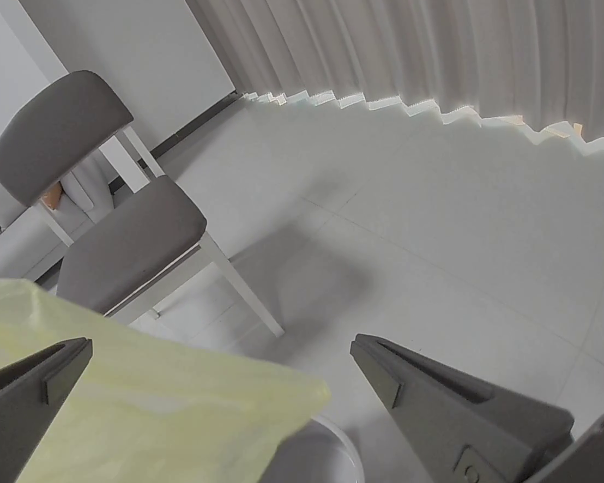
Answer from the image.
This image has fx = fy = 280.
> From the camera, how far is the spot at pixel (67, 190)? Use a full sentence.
The spot at pixel (67, 190) lies at roughly 115.7 cm from the camera.
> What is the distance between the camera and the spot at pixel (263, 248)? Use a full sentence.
The camera sees the spot at pixel (263, 248) at a depth of 101.1 cm.
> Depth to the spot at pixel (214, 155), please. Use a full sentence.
The spot at pixel (214, 155) sits 169.8 cm from the camera.
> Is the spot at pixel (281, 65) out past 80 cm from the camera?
yes
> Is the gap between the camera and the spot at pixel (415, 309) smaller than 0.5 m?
no
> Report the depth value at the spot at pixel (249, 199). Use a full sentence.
Along the camera's viewing axis, the spot at pixel (249, 199) is 123.1 cm out.
